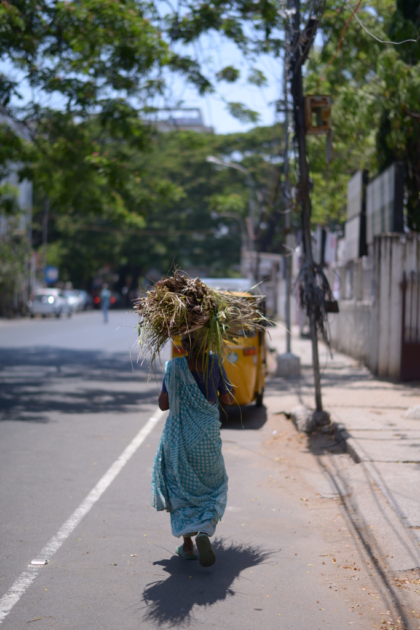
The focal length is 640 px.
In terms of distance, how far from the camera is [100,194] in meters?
15.5

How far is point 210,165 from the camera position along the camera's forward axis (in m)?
50.5

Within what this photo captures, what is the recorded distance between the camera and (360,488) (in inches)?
229

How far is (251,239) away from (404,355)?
17738 millimetres

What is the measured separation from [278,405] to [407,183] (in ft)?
18.6

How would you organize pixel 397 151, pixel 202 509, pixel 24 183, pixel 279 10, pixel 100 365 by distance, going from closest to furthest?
pixel 202 509 < pixel 279 10 < pixel 397 151 < pixel 100 365 < pixel 24 183

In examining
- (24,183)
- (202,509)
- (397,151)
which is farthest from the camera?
(24,183)

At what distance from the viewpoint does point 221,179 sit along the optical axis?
50.9 metres

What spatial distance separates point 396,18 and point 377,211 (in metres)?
3.99

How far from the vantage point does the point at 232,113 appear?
56.1 feet

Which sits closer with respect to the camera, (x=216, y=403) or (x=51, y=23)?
(x=216, y=403)

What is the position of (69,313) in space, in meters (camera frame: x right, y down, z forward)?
(-9.04, -0.10, 41.34)

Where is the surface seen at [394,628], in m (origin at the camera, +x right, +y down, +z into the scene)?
(0.97, 1.64, 3.38)

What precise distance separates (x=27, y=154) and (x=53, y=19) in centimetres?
283

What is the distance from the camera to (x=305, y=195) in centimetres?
828

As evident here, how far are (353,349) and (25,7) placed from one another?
1078 cm

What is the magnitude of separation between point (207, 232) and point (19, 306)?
18.4 meters

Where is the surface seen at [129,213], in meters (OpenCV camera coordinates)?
(-2.03, -2.57, 16.25)

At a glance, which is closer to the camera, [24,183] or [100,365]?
[100,365]

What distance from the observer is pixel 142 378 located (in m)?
14.1

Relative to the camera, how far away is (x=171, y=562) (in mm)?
4281

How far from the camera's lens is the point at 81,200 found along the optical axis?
1516 cm

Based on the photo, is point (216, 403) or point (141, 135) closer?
point (216, 403)
